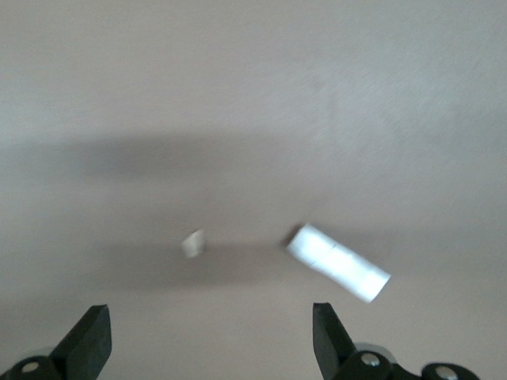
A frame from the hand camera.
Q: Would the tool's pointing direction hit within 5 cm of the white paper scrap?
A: no
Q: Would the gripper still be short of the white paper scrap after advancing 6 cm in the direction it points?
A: yes
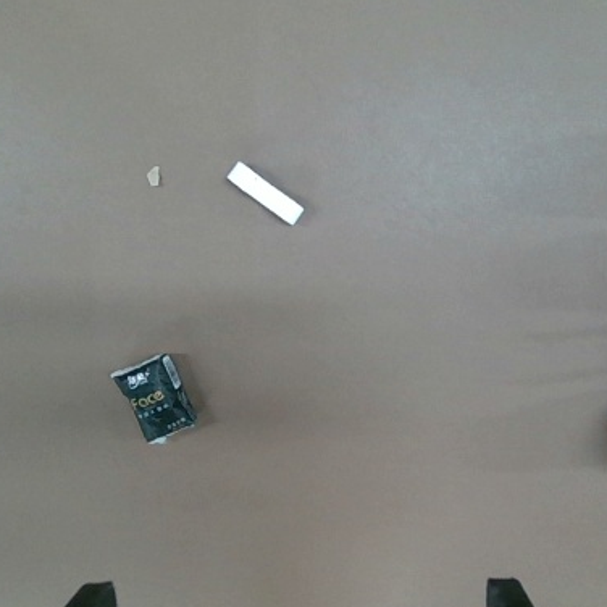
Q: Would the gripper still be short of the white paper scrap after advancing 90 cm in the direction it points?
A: no
